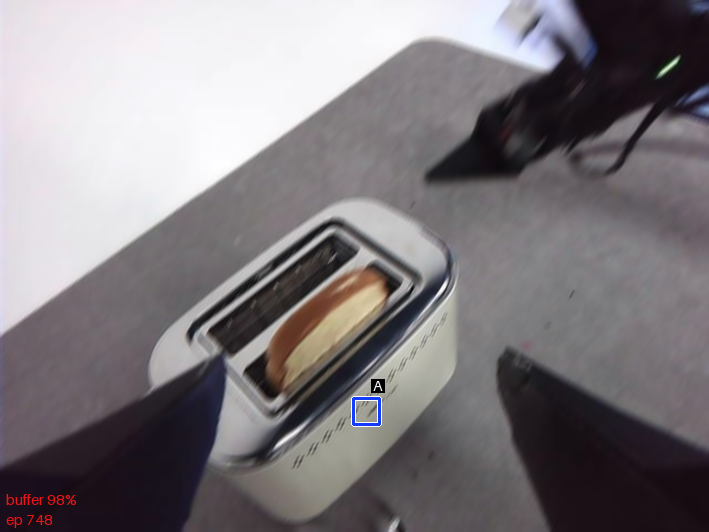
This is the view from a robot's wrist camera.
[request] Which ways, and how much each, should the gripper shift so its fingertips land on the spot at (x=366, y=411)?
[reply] Right by 0.3 cm / down by 17.5 cm / forward by 21.7 cm
